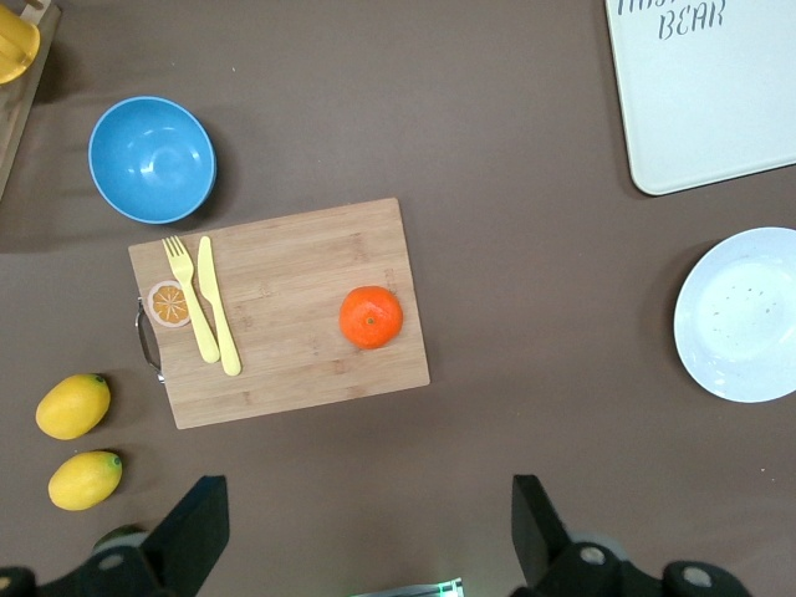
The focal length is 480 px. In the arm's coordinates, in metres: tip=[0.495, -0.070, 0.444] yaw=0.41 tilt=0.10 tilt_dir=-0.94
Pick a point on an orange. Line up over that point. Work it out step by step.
Orange: at (371, 314)
Going straight down, the gripper lands at: (385, 293)
Error right in the image ≈ -0.016 m
Error up in the image ≈ -0.019 m
Image right, in the arm's axes = (cos(yaw), sin(yaw)) = (cos(0.41), sin(0.41)) = (0.917, 0.399)
Image up, in the arm's axes = (-sin(yaw), cos(yaw)) = (-0.399, 0.917)
Move = error right * image right + error up * image up = -0.016 * (0.917, 0.399) + (-0.019) * (-0.399, 0.917) = (-0.007, -0.024) m
New position = tip + move = (0.495, -0.070) + (-0.007, -0.024) = (0.488, -0.094) m
Distance to move = sqrt((-0.007)^2 + (-0.024)^2) = 0.025 m
Already lined up (within 0.02 m)? 0.025 >= 0.02, so no
